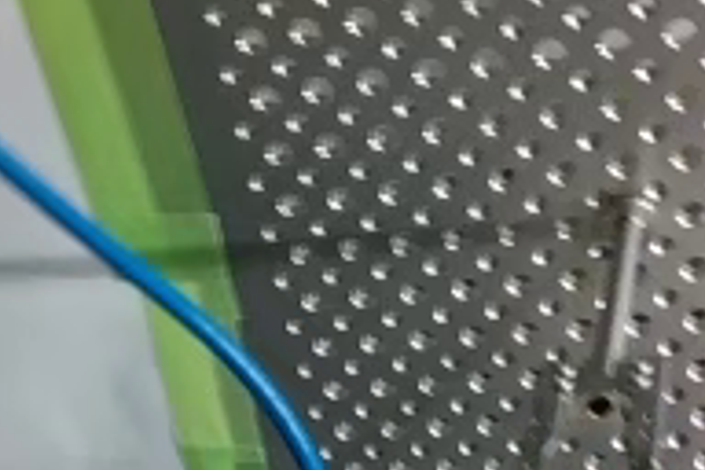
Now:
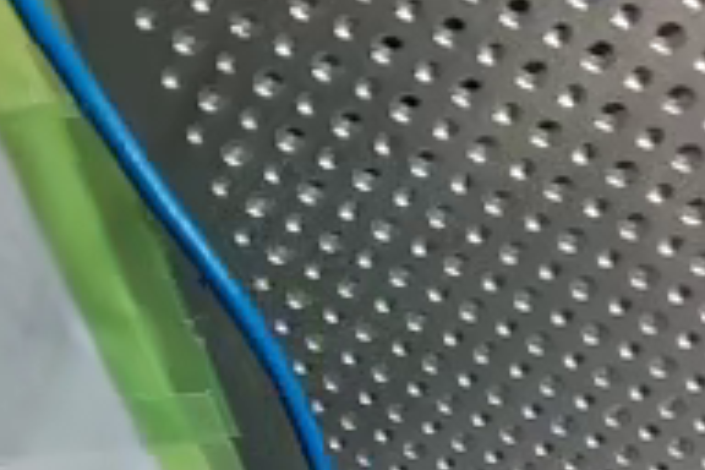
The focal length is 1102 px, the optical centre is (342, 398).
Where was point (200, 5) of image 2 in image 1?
[359, 410]
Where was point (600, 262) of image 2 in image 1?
out of view
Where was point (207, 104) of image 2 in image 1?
out of view
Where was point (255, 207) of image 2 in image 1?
out of view
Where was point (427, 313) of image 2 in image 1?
out of view
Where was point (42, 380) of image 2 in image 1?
out of view
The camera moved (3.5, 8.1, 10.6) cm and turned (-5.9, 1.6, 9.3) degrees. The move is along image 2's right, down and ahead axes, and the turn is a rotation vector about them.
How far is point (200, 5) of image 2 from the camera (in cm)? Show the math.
Match in image 1: (359, 410)
Lens distortion: small
Without the rotation = (359, 410) rotated by (5.9, -1.6, -9.3) degrees = (321, 296)
Shift in y = 296 - 5 = 291 px
Pixels from centre = 296 - 398 = -102 px
Depth = (focal length × move down - pixels from centre × move ahead) / shift = (1102 × 8.1 - (-102) × 10.6) / 291 = (8926.2 - (-1081.2)) / 291 = 10007.4 / 291 = 34.4 cm
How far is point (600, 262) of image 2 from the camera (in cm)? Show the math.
Match in image 1: out of view, so can't triangulate
Depth ≈ 37.9 cm
